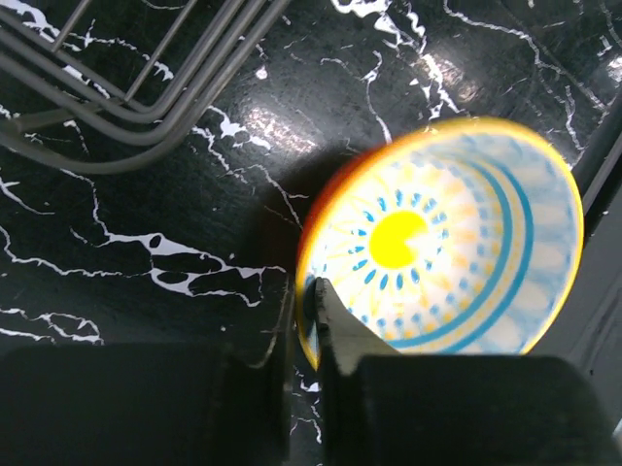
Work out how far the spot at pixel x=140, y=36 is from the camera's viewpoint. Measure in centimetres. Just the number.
16.7
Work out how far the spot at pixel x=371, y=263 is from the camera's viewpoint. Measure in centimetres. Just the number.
18.1
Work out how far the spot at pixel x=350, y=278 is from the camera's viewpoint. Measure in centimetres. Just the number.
17.7
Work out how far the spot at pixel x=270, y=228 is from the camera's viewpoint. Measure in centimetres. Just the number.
19.8
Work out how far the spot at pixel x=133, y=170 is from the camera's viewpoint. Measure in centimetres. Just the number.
17.6
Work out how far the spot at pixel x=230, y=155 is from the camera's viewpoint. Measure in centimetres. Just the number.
18.6
